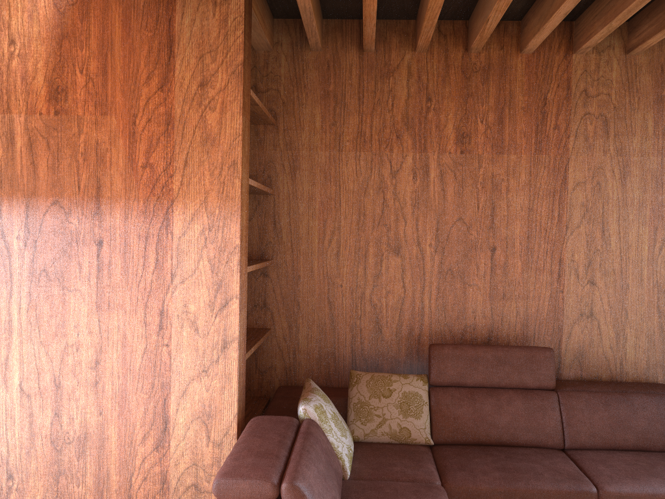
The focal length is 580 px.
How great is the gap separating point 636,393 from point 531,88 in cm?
165

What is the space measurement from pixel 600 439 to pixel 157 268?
2.18 meters

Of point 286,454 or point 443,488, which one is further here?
point 443,488

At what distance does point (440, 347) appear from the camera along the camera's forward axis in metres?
2.93

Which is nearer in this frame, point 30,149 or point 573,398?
point 30,149

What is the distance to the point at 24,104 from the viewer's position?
7.64 ft

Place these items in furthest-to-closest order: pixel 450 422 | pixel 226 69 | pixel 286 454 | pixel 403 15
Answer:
1. pixel 403 15
2. pixel 450 422
3. pixel 226 69
4. pixel 286 454

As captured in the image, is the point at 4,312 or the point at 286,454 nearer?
the point at 286,454

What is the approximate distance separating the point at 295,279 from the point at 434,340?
83cm

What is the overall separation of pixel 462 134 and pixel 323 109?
761mm

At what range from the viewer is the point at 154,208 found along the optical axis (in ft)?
7.62

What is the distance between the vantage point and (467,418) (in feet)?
9.15

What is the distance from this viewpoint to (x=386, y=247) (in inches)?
123

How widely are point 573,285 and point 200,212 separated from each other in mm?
2008

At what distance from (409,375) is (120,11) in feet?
6.87

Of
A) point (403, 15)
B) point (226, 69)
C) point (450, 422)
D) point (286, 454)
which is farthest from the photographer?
point (403, 15)

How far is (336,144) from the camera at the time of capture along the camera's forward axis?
313 centimetres

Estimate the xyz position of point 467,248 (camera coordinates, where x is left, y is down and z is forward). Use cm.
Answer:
(-68, -2, 311)

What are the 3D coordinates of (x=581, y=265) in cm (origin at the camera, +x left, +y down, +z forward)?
(-129, 7, 309)

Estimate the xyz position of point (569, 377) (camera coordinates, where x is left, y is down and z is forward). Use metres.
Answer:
(-1.23, 0.67, 3.12)

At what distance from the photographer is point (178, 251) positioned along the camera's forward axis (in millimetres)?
2324

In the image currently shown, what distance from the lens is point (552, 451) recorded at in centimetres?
271

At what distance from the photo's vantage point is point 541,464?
2.54 metres
